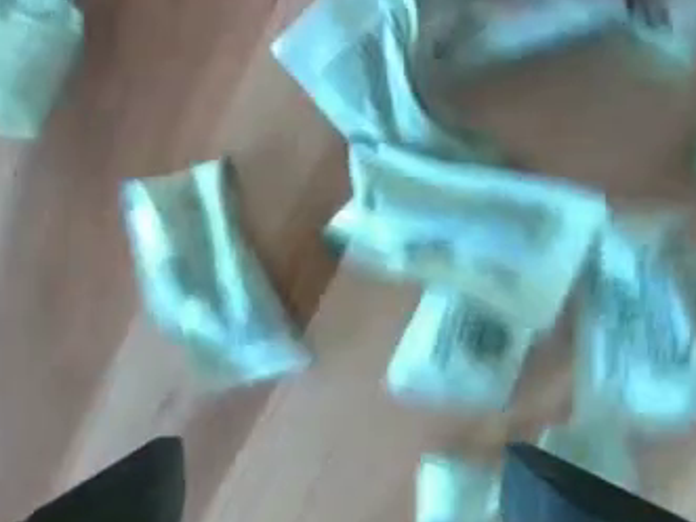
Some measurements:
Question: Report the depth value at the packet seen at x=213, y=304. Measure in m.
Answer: Measured from the camera, the packet seen at x=213, y=304 is 0.185 metres away.

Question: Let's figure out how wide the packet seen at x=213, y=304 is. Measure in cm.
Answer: To grasp the packet seen at x=213, y=304, the gripper must open about 3.3 centimetres.

